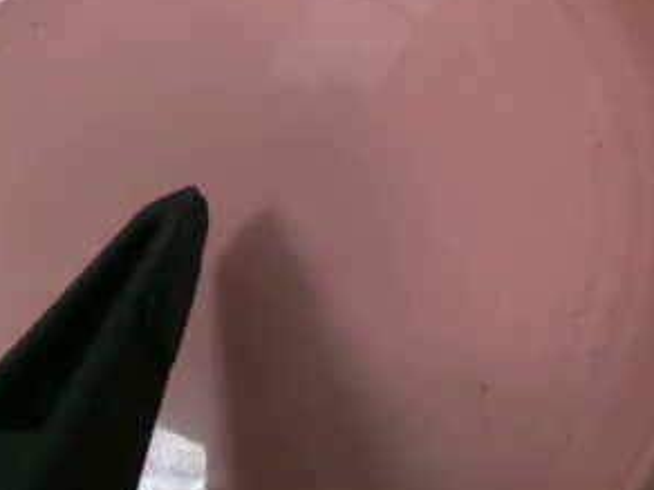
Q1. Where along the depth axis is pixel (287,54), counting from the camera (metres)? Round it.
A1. About 0.15 metres

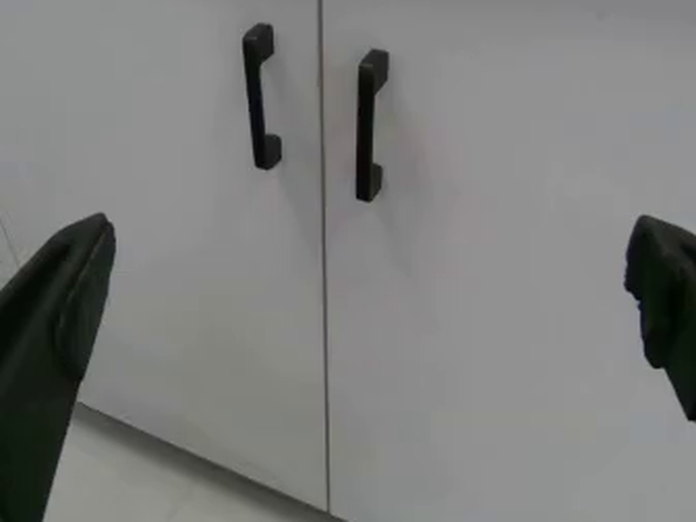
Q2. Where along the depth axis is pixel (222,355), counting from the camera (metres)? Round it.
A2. About 0.69 metres

